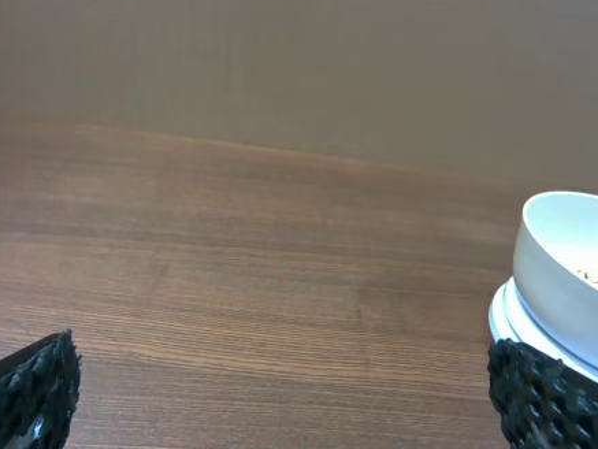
**Please say distance from gripper finger tip until the bowl seen at (590, 230). Report lengths in cm.**
Close to 37.4 centimetres.

